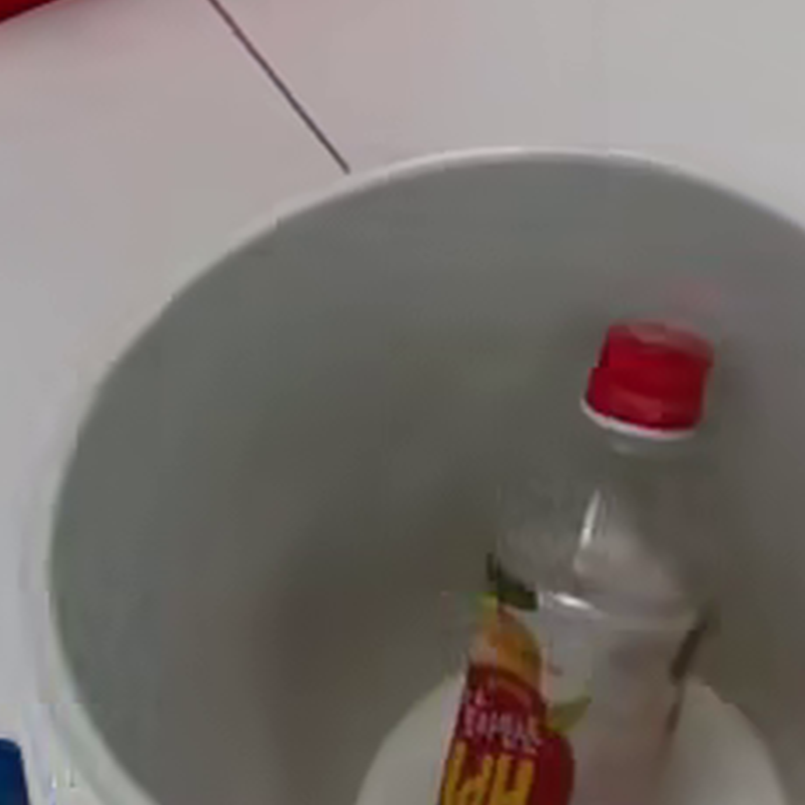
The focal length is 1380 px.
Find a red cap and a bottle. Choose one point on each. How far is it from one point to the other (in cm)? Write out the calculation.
Red cap: at (638, 372), depth: about 37.2 cm
Bottle: at (589, 621), depth: about 36.0 cm
Difference across the image: about 6.6 cm
Depth difference = 37.2 - 36.0 = 1.2 cm
Total distance = sqrt(difference across the image^2 + depth difference^2) = sqrt(6.6^2 + 1.2^2) = 6.7 cm
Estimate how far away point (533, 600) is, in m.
0.366
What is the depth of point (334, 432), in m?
0.403
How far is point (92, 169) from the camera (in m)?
0.716
